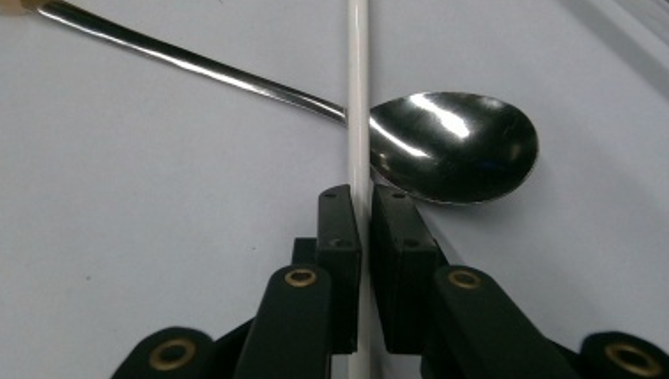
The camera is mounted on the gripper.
What is the true 3D distance from pixel <545, 128> to the metal spoon seen at <452, 149>? Use a full sentence.
Pixel <545, 128> and the metal spoon seen at <452, 149> sit about 0.047 meters from each other.

distance from camera to the metal spoon seen at <452, 149>? Use a full sentence.
The camera is separated from the metal spoon seen at <452, 149> by 0.093 meters.

Is it pixel <652, 238> or pixel <360, 9> that's farther from the camera? Use a full sentence.
Of pixel <652, 238> and pixel <360, 9>, the more remote from the camera is pixel <360, 9>.

What's the camera depth reading for pixel <514, 211>? Use a full sentence.
The z-distance from the camera to pixel <514, 211> is 0.112 meters.

